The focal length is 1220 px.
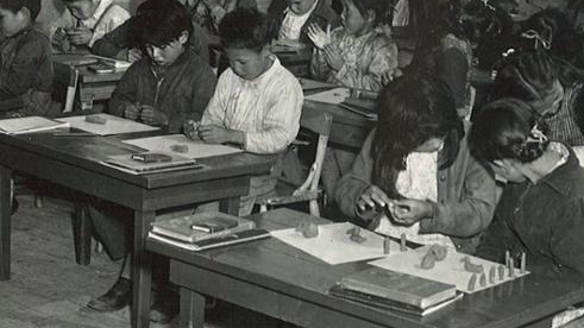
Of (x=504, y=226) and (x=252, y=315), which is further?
(x=252, y=315)

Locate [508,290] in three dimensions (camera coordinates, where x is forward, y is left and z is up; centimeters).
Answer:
(294, -52, -31)

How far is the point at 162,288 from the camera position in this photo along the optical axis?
15.9 feet

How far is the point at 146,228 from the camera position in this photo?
4.17 metres

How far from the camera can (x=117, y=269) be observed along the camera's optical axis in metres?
5.23

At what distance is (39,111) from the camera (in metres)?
5.72

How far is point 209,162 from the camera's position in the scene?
427cm

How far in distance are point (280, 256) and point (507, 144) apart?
70cm

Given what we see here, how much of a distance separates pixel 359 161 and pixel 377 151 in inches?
3.8

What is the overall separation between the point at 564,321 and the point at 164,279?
188 centimetres

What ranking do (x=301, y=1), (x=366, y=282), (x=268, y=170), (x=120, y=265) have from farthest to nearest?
(x=301, y=1) → (x=120, y=265) → (x=268, y=170) → (x=366, y=282)

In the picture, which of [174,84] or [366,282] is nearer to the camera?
[366,282]

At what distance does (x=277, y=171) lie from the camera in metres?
5.13

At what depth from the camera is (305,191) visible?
4727 millimetres

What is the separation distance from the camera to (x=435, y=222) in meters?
3.62

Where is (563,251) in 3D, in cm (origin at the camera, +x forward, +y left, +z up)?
(335, -75, -24)

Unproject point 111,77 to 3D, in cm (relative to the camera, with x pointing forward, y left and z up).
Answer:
(584, 85, 41)

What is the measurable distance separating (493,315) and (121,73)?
3.47 metres

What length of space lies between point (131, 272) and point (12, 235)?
1.17 meters

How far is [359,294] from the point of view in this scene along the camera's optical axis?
9.38ft

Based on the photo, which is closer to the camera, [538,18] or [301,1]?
[538,18]

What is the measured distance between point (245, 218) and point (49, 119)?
155 cm

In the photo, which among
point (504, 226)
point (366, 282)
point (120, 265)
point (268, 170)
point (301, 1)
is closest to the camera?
point (366, 282)
